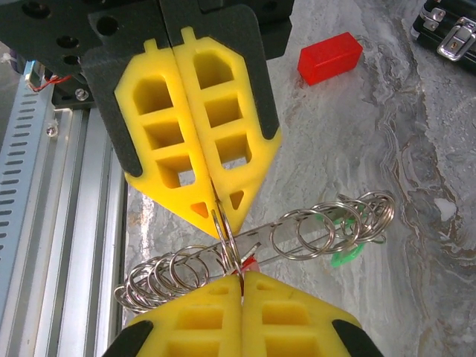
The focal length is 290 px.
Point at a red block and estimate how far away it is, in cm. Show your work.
Pixel: (335, 56)
Edges: (298, 70), (360, 46)
Span in pixels = √((360 - 298)² + (70 - 46)²) = 66 px
Actual span ≈ 6.8 cm
Distance from the camera = focal length × actual span / span in pixels = 290 × 6.8 / 66 = 29.9 cm
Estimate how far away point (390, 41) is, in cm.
34.8
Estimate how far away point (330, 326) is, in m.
0.061
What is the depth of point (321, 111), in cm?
30.9
